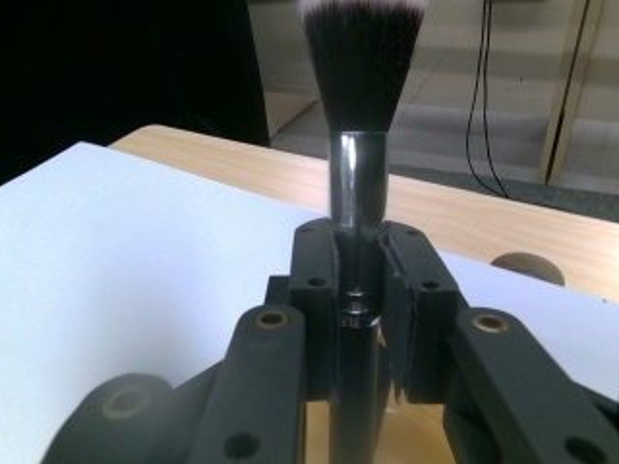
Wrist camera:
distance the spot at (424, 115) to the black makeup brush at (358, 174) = 1.53 metres
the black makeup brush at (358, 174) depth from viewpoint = 0.08 metres
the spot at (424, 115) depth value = 1.50 metres
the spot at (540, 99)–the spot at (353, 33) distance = 1.40 metres
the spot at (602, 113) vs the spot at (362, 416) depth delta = 1.09 metres
